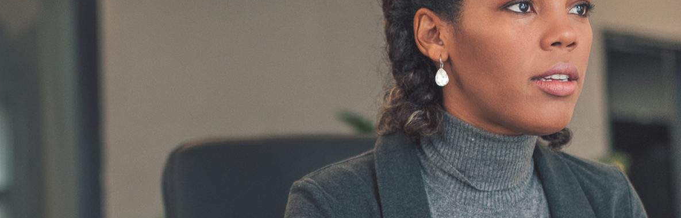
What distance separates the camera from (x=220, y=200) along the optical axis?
1477 millimetres

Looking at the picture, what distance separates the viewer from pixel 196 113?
178 inches

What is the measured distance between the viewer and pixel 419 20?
1.06 metres

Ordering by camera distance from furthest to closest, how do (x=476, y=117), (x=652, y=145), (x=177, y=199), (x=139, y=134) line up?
1. (x=652, y=145)
2. (x=139, y=134)
3. (x=177, y=199)
4. (x=476, y=117)

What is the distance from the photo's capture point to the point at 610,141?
19.3 ft

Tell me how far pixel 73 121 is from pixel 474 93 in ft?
12.0

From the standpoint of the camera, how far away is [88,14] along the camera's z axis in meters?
4.45

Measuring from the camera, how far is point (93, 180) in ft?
14.5

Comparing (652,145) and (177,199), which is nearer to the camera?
(177,199)

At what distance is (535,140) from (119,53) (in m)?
3.49

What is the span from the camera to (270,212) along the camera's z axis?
1.48 metres

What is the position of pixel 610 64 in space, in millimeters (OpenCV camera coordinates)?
(1349, -223, 5890)

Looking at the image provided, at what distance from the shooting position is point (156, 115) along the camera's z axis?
4.46 metres

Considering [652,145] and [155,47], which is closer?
[155,47]

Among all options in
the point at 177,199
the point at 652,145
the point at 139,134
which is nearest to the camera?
the point at 177,199

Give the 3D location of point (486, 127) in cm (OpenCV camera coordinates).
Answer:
(13, 2, 105)

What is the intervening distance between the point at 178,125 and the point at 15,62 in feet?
2.20

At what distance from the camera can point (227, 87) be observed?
4568 mm

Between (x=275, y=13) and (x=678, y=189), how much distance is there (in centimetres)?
262

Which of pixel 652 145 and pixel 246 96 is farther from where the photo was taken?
pixel 652 145

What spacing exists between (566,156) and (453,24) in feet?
0.79

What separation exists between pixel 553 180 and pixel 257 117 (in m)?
3.54

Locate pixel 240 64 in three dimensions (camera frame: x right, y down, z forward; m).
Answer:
(-0.39, -0.18, 4.60)
